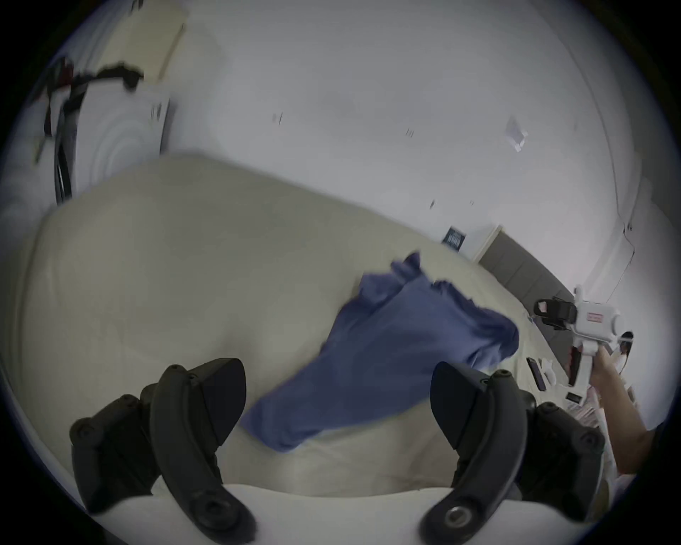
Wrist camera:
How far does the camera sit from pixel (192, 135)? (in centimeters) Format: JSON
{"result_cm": 71.2}
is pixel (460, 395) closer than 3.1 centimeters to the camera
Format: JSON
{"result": false}
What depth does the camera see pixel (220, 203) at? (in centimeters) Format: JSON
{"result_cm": 41.3}
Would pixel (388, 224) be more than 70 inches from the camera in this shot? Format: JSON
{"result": false}
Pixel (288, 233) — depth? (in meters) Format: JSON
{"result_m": 0.440}
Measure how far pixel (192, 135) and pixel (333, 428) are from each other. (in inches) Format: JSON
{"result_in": 51.9}
